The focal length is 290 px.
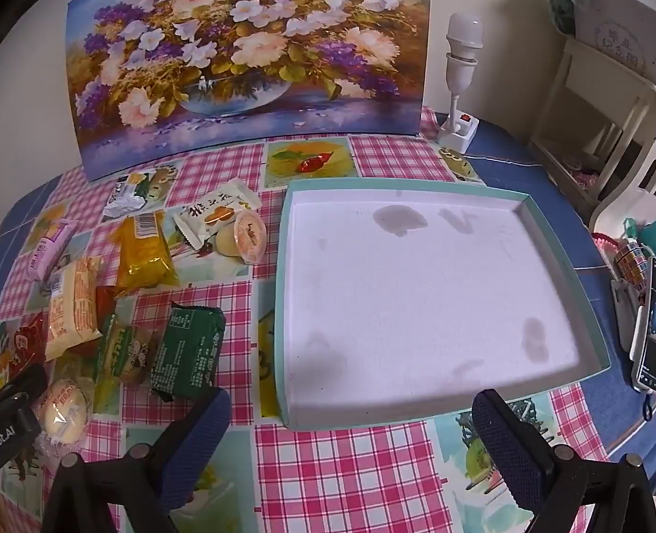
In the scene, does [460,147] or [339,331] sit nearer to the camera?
[339,331]

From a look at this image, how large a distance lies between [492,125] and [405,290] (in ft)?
1.674

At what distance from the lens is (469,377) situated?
195mm

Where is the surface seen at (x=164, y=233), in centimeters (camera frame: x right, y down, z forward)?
(-18.8, -4.2, 29.5)

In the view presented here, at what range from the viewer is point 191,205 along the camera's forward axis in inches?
11.47

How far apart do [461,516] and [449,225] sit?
276 millimetres

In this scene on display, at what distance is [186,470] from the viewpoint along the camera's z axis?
0.061 metres

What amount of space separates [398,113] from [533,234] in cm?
26.7

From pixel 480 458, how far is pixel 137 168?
1.923 ft

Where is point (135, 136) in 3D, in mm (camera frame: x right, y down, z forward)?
(-319, -225, 370)

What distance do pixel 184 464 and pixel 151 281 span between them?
215 mm

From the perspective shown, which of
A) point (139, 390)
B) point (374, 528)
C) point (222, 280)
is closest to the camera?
point (374, 528)

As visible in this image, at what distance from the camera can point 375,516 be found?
13.3cm

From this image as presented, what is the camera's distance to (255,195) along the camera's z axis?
30.5 centimetres

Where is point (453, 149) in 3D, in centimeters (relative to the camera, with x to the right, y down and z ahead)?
(19.4, -19.3, 40.7)

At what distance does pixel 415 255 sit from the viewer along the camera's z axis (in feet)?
0.878

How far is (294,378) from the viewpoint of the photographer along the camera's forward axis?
0.652 feet

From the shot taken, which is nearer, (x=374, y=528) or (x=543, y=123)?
(x=374, y=528)

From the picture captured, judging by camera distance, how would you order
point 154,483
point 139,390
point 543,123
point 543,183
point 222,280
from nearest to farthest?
point 154,483
point 139,390
point 222,280
point 543,183
point 543,123

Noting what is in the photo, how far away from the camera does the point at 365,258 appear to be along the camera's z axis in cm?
26.5

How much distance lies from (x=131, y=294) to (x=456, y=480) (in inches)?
13.01

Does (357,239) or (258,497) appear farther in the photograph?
(357,239)

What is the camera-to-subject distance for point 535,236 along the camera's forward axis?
286mm
